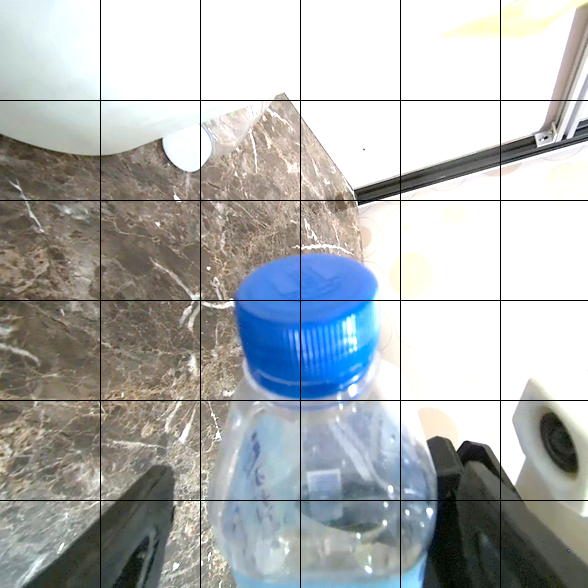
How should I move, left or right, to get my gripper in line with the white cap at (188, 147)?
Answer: left
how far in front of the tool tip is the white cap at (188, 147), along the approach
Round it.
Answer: 20 centimeters
